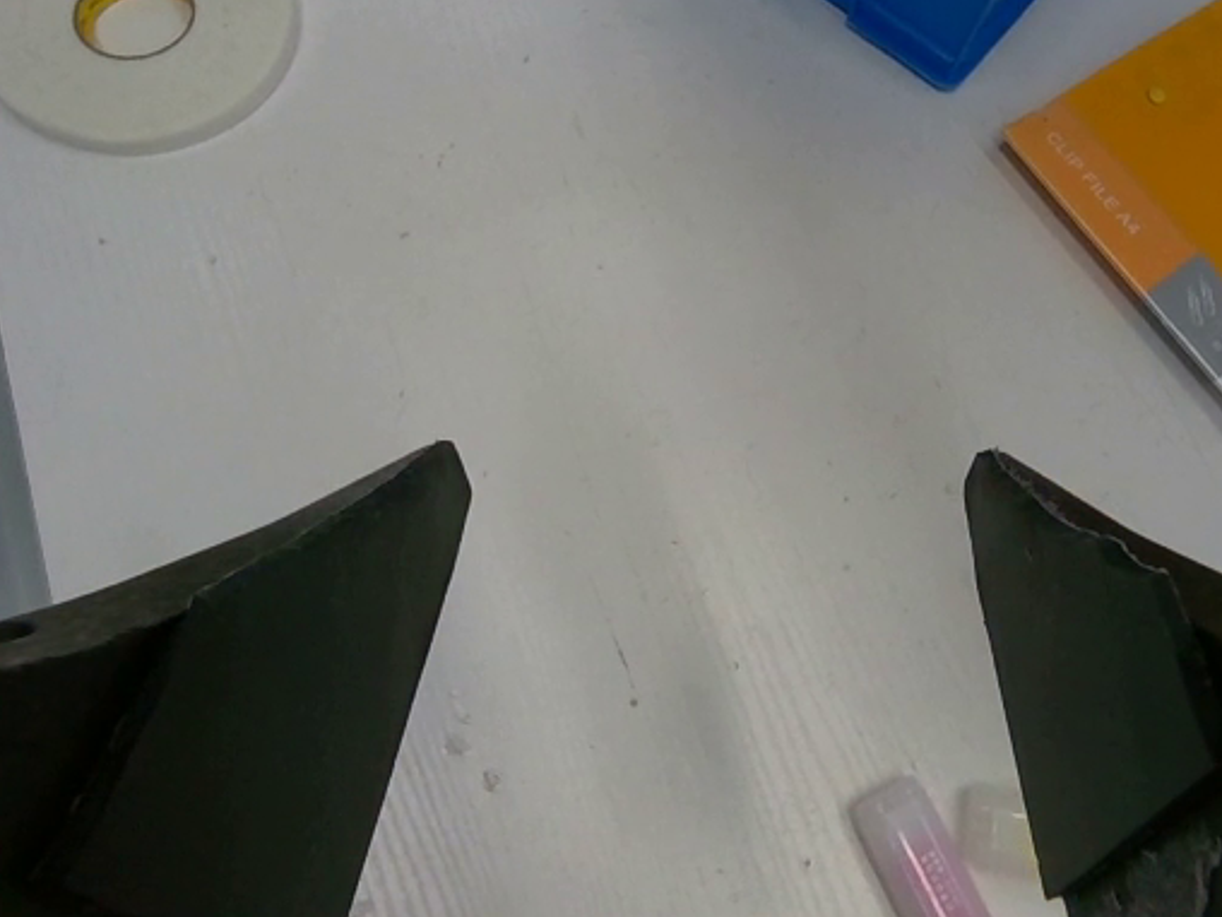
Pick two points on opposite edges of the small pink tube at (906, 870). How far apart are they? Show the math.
True size ≈ 2.6 cm
Endpoints: (880, 884), (953, 848)
Apparent size = √((953 - 880)² + (884 - 848)²) = 81 px
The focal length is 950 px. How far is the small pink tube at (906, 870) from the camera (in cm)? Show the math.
Distance = focal length × true size / apparent size = 950 × 2.6 / 81 = 30.5 cm
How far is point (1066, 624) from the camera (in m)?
0.106
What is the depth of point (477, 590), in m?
0.304
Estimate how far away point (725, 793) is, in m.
0.293
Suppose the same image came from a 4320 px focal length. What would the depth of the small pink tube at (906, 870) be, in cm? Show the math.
Distance = focal length × true size / apparent size = 4320 × 2.6 / 81 = 138.7 cm
